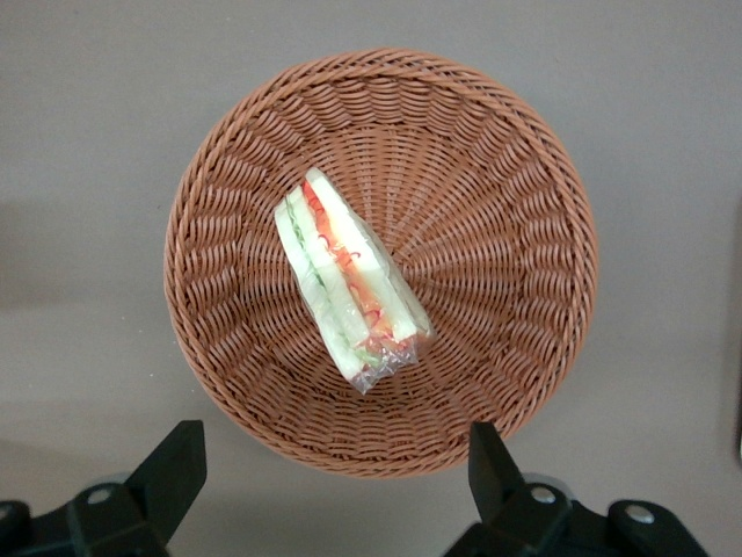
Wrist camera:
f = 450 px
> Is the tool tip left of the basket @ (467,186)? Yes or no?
Yes.
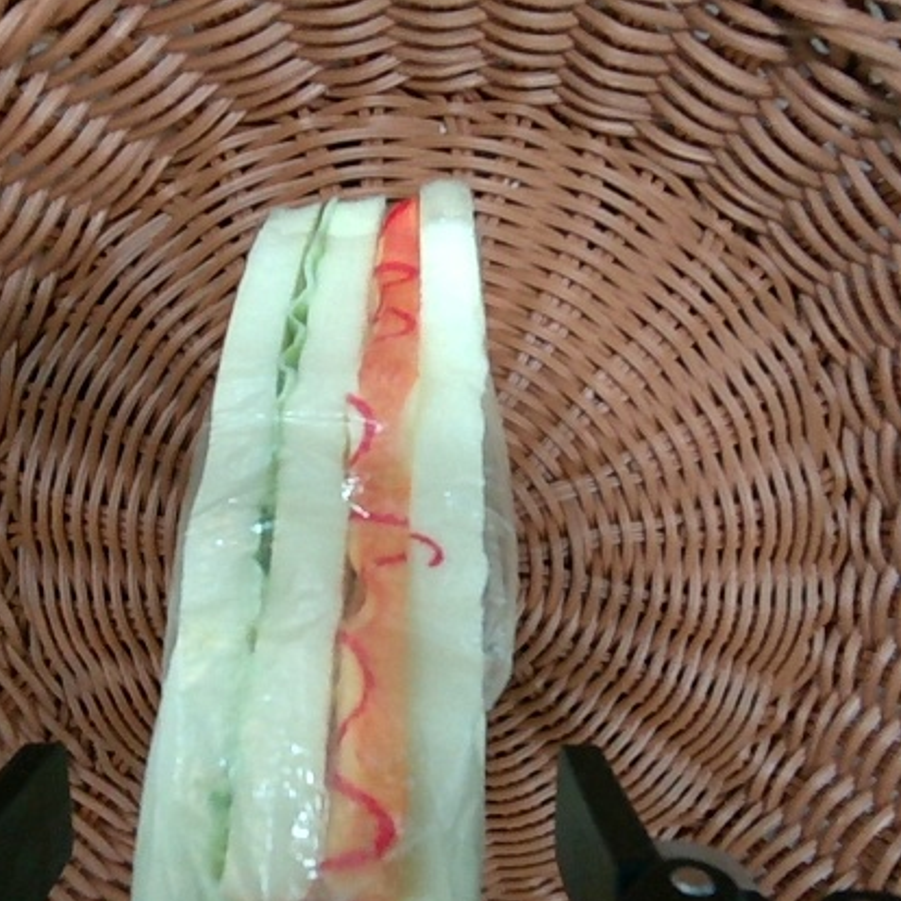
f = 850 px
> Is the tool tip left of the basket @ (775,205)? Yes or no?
Yes.
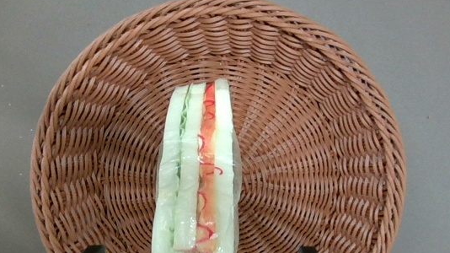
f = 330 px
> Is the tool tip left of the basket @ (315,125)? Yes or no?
Yes.
